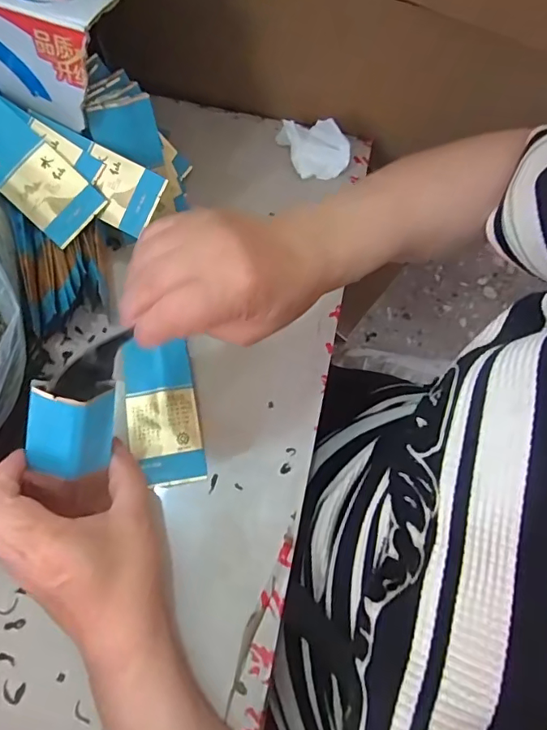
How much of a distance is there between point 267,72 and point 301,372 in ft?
1.41

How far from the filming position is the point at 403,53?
1.798 feet

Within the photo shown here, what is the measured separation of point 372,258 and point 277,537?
205 millimetres

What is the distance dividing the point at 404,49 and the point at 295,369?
1.344 feet

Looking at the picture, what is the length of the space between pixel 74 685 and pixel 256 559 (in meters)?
0.13

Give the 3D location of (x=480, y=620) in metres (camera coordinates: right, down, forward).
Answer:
(0.087, 0.107, 0.249)

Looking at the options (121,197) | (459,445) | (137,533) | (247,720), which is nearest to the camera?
(459,445)

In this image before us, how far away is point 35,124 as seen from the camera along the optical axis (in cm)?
35.9

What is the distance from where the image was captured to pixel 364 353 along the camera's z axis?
0.74 m

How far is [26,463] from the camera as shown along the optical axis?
295 mm

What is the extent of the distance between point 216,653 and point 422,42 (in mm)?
610

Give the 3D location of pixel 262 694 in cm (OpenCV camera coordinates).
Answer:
(-1.1, 19.8, 34.6)

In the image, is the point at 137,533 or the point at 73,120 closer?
the point at 137,533

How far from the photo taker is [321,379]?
0.42 metres

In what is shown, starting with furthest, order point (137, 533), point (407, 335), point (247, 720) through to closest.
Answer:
point (407, 335), point (247, 720), point (137, 533)

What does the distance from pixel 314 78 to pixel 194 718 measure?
2.110 feet

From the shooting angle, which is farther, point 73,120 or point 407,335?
point 407,335

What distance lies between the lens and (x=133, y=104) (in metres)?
0.36

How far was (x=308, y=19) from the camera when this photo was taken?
1.688ft

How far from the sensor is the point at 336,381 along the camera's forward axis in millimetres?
549

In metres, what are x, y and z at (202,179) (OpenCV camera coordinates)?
(-0.074, -0.192, 0.478)

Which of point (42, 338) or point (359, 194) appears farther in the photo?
point (42, 338)

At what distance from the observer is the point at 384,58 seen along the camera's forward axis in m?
0.56
